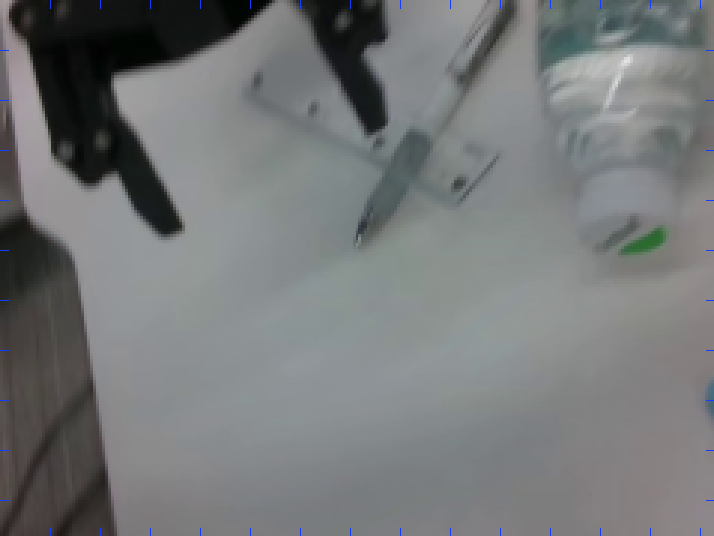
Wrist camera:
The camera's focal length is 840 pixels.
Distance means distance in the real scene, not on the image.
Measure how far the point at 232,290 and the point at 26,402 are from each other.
~131.4 centimetres

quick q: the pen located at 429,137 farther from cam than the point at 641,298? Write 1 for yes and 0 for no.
1

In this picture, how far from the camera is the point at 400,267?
~33.7 centimetres

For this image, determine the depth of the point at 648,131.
~27.8 centimetres

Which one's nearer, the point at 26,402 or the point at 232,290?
the point at 232,290

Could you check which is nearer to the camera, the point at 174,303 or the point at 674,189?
the point at 674,189

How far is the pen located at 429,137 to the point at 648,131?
~10.0 centimetres

